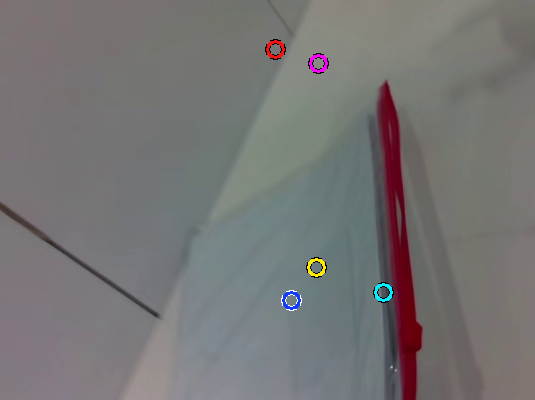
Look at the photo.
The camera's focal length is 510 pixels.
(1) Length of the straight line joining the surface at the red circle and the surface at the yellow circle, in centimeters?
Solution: 35.6 centimeters.
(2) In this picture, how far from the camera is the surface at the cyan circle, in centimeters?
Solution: 29.0 centimeters.
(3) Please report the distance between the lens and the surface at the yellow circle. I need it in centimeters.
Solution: 34.0 centimeters.
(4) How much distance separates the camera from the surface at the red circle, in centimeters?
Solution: 61.3 centimeters.
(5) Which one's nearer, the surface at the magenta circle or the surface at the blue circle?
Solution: The surface at the blue circle.
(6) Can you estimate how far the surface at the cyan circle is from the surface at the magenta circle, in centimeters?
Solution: 32.7 centimeters.
